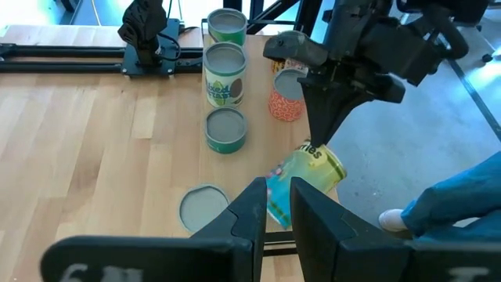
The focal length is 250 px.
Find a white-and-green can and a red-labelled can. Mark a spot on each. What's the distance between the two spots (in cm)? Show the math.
White-and-green can: at (225, 58), depth ≈ 37.2 cm
Red-labelled can: at (286, 102), depth ≈ 38.7 cm
Offset in the image plane ≈ 11.1 cm
Depth offset = 38.7 − 37.2 = 1.5 cm
Total distance = √(offset in the image plane² + depth offset²) = √(11.1² + 1.5²) = 11.2 cm
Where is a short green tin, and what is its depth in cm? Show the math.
Pixel: (225, 121)
Edge pixels: (226, 106), (226, 153)
Span in the image = 153 − 106 = 47 px
Real span ≈ 7.1 cm
Depth = focal length × real span / span in the image = 250 × 7.1 / 47 = 37.8 cm
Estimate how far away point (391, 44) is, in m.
0.232
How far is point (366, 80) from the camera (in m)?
0.273
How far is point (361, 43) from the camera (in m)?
0.248
